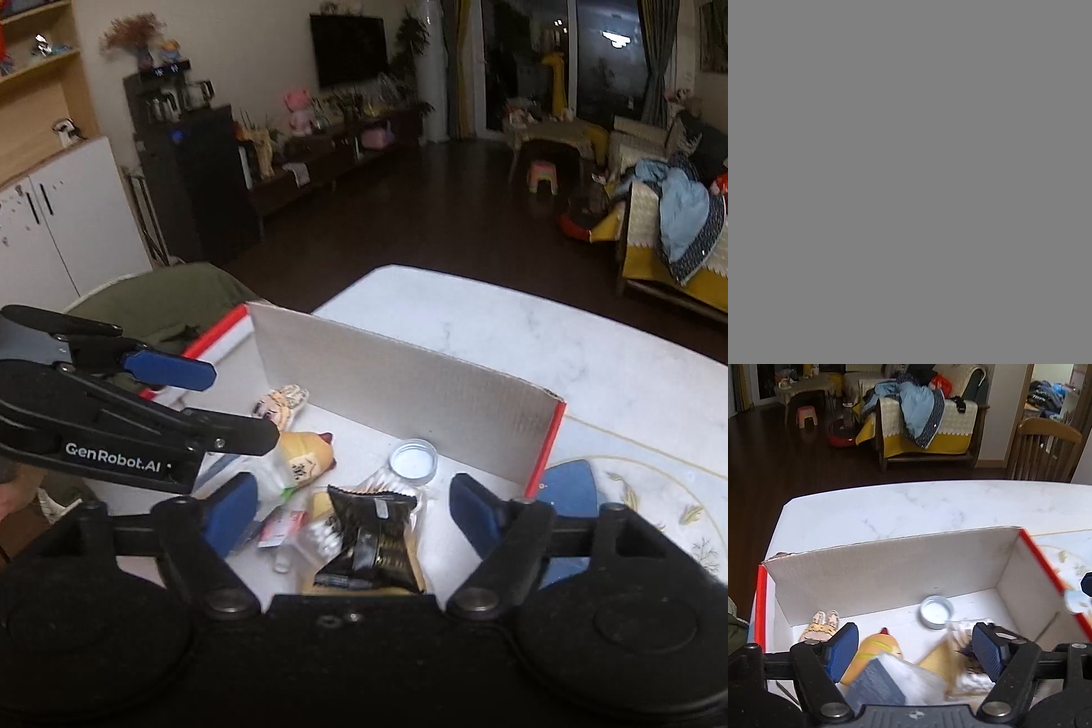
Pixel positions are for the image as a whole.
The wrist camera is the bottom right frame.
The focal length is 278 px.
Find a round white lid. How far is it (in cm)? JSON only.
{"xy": [936, 611], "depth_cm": 33.8}
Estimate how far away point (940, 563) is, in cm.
30.2
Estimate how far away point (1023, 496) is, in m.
0.563
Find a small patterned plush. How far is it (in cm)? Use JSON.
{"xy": [821, 623], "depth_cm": 27.9}
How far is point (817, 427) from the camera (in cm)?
263.3
